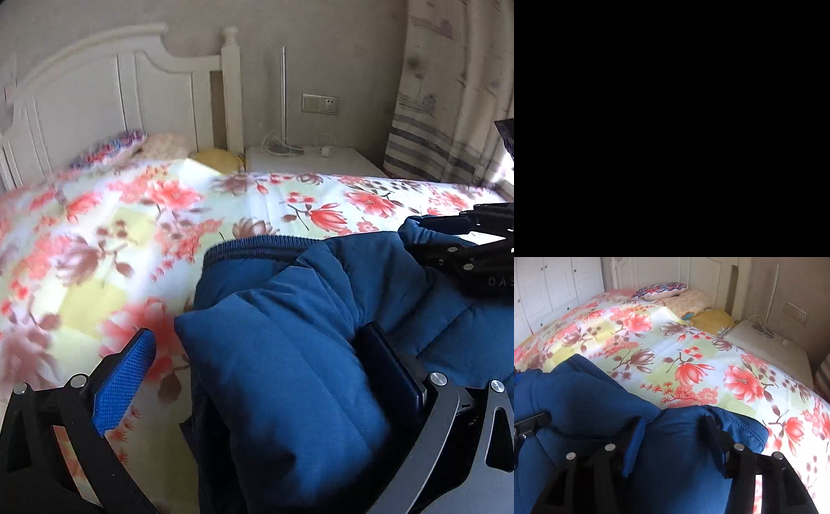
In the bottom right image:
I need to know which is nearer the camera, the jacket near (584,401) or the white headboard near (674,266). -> The jacket is in front.
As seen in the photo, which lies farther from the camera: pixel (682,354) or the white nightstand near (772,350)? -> I think the white nightstand near (772,350).
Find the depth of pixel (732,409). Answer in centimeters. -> That's 21.3 cm.
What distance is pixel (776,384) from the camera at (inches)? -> About 9.5 in from the camera.
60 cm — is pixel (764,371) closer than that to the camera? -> Yes
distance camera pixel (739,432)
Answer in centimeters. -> About 13.5 cm from the camera.
